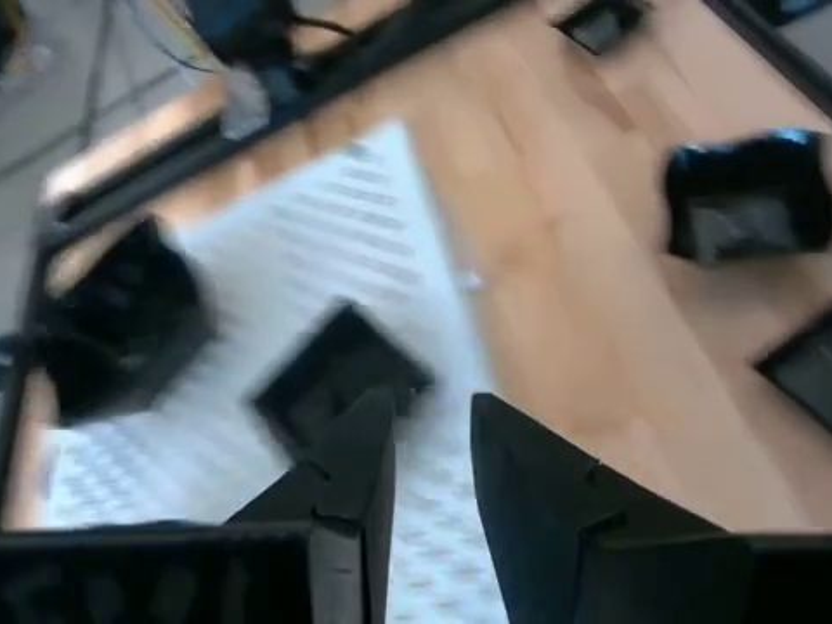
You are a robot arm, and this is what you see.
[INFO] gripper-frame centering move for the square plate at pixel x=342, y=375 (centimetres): left by 2.7 and down by 4.3
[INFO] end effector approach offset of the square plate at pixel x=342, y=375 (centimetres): 10.7
